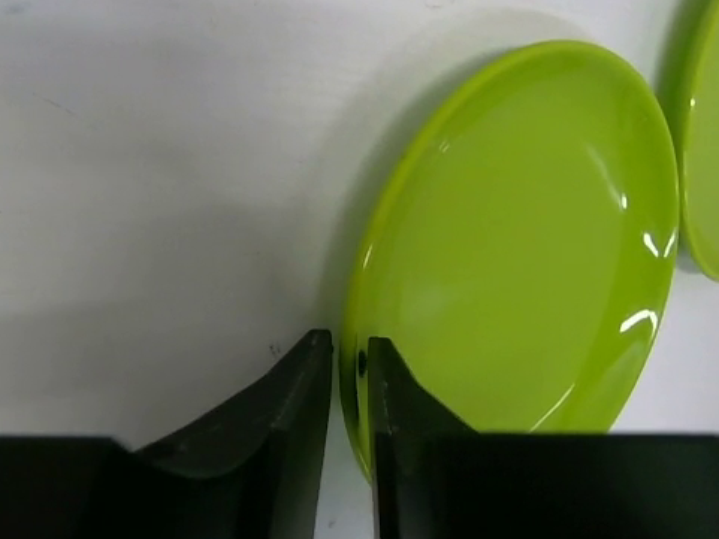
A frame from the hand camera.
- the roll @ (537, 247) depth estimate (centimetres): can't see any roll
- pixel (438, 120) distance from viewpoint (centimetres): 14.7
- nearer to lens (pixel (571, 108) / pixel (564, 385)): pixel (571, 108)
